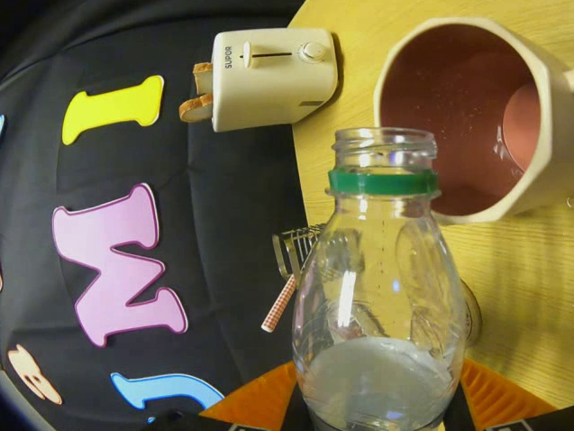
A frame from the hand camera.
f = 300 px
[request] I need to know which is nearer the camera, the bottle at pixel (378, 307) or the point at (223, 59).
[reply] The bottle at pixel (378, 307).
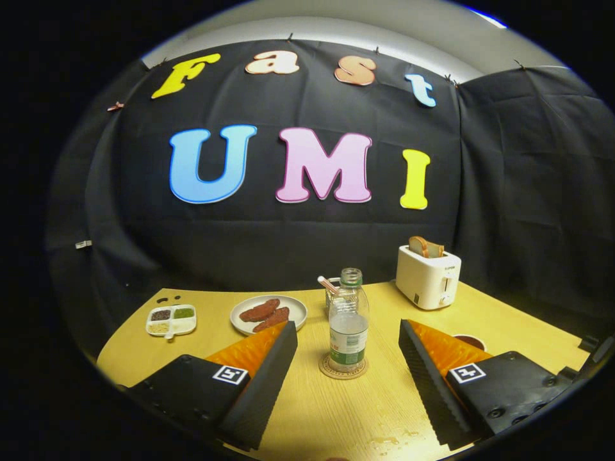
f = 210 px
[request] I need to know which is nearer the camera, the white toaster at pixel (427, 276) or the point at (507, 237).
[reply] The white toaster at pixel (427, 276).
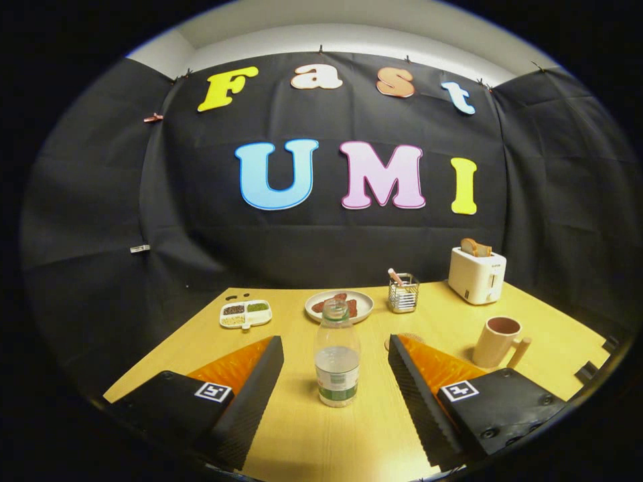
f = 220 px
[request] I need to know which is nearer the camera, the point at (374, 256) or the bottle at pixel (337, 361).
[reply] The bottle at pixel (337, 361).
